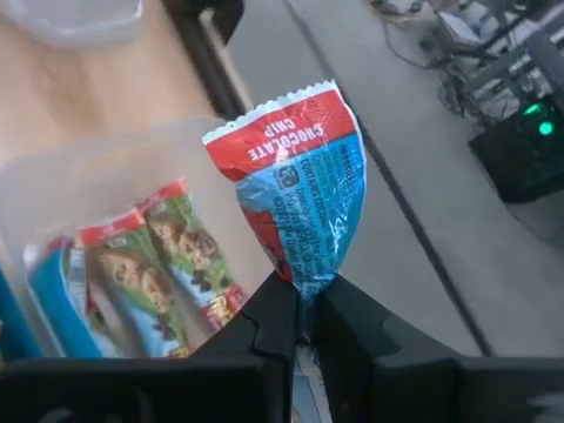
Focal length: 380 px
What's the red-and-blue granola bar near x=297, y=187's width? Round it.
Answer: 3 centimetres
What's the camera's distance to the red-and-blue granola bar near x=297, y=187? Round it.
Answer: Around 8 centimetres.
